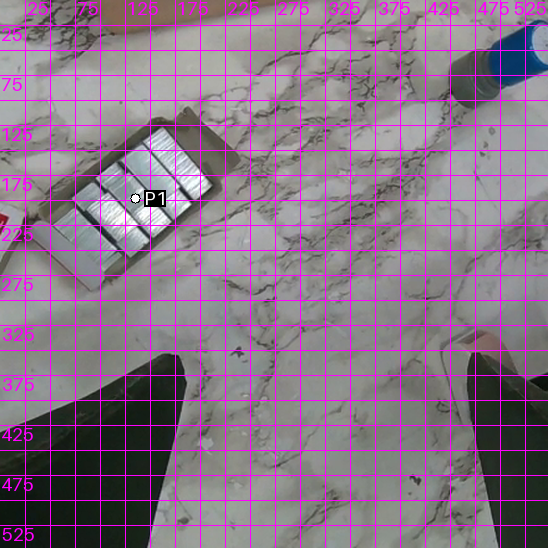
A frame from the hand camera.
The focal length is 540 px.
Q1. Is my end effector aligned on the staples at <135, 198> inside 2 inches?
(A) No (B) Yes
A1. A

